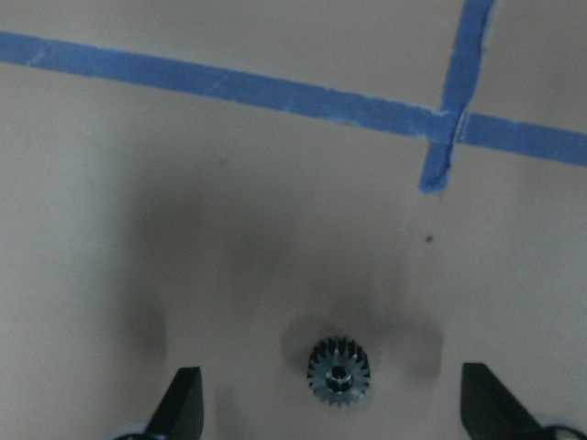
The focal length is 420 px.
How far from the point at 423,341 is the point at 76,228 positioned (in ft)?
0.430

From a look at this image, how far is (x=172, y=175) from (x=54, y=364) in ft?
0.294

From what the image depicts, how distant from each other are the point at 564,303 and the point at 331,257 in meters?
0.082

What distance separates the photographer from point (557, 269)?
14.4 cm

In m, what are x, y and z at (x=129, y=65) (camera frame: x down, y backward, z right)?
(-0.051, -0.141, -0.056)

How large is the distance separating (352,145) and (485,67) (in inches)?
1.87

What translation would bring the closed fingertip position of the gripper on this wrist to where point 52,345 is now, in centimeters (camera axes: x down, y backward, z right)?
(-1.0, -0.2, -10.6)

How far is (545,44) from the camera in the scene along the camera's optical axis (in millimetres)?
130

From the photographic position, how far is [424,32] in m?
0.132

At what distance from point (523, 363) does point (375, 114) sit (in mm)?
103

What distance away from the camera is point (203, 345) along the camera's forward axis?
0.518 ft

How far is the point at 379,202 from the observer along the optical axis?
0.143m

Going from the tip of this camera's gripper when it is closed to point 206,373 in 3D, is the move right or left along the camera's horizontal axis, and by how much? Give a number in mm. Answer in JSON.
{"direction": "left", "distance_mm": 46}

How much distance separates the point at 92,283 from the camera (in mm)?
156

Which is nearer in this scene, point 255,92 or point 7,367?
point 255,92

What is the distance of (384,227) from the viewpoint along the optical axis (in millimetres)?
145

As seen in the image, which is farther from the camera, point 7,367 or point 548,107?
point 7,367

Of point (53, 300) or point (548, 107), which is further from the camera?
point (53, 300)

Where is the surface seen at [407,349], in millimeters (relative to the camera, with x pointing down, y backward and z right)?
(47, -153, 40)

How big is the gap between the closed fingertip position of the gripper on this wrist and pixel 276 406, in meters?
0.023

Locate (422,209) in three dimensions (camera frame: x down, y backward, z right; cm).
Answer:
(-0.3, -14.3, 4.2)

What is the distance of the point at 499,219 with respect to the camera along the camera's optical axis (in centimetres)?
14.2

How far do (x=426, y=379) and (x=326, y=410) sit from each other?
3.9 cm

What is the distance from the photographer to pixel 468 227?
0.469 feet
